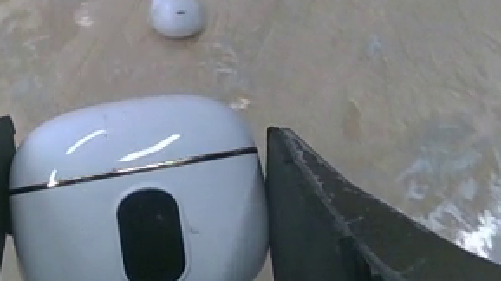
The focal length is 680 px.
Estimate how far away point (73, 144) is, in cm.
13.3
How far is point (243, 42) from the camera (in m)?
0.243
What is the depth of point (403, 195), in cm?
21.0
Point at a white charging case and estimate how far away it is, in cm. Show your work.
Position in the image: (139, 222)
Opposite edges: (12, 233), (263, 186)
Apparent span = sqrt((263 - 12)^2 + (233 - 186)^2) = 255 px
Real span: about 5.0 cm
Depth = focal length * real span / apparent span = 680 * 5.0 / 255 = 13.3 cm
